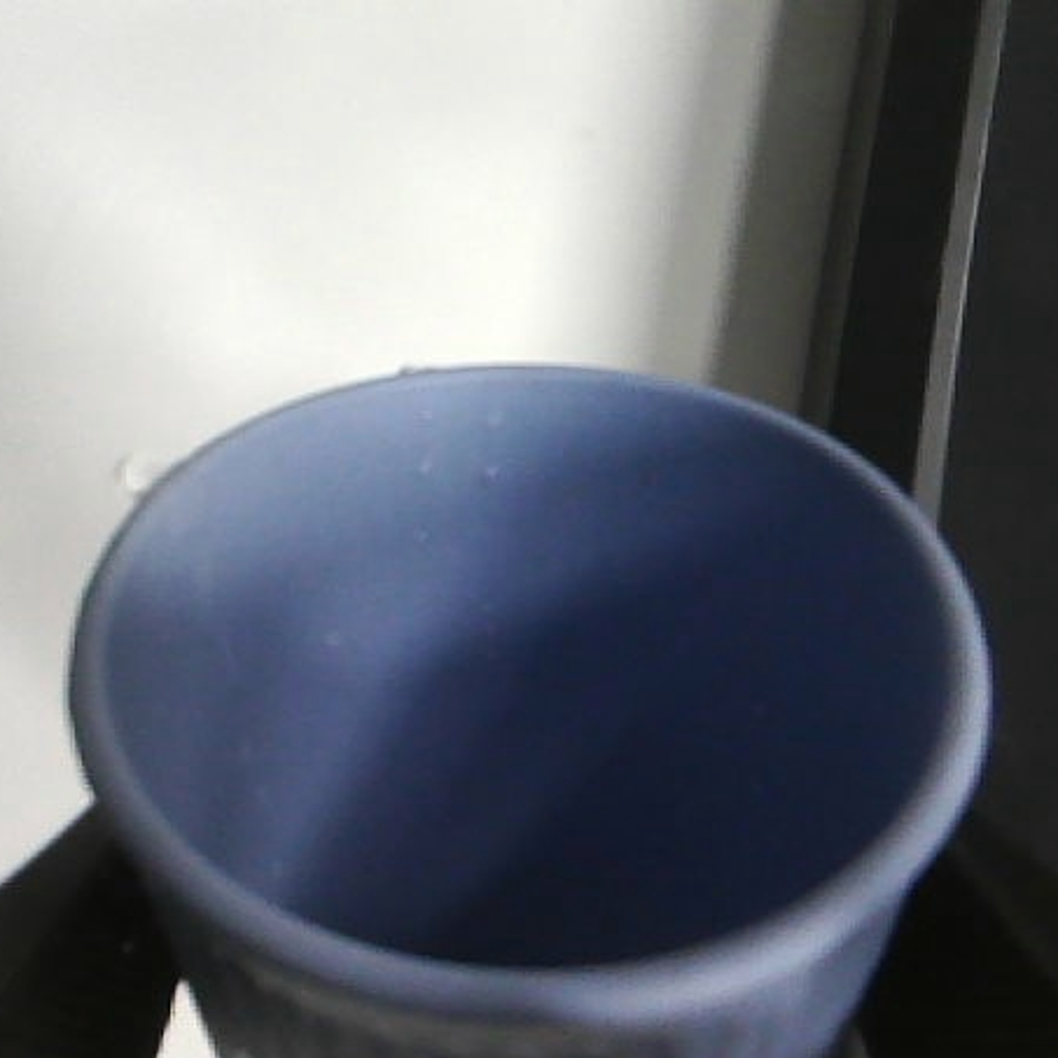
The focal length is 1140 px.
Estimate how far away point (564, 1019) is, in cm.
7.2
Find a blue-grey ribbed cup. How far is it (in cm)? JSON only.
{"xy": [529, 706], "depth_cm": 14.6}
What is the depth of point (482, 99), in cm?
35.5
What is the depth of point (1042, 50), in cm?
30.6
